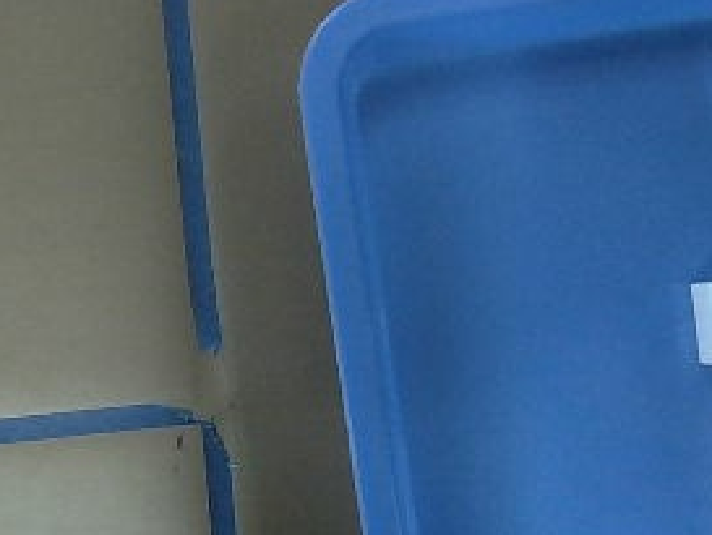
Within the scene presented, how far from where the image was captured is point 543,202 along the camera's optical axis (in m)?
0.499

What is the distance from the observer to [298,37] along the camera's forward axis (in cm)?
48.9

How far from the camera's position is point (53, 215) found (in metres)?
0.473

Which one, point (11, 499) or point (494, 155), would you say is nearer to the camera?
point (11, 499)

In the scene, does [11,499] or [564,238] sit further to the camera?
[564,238]

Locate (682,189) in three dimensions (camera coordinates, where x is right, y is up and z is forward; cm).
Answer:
(12.7, 3.0, 50.7)

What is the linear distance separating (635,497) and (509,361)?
0.246ft

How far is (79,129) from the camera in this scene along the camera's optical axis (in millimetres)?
476

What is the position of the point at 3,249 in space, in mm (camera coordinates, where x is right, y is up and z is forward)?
(-139, 8, 470)

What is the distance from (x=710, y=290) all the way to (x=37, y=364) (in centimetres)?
26.2

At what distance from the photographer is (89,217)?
475 millimetres

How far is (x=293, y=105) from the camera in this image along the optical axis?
0.488m

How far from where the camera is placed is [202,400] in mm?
478

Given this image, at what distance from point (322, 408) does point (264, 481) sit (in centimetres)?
3.7

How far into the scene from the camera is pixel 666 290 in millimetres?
505

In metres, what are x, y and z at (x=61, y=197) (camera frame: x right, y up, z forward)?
(-0.116, 0.028, 0.474)

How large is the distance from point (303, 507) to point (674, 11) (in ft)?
0.792

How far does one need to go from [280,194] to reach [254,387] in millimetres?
77

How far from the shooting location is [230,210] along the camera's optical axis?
483mm

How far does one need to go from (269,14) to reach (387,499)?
0.639ft
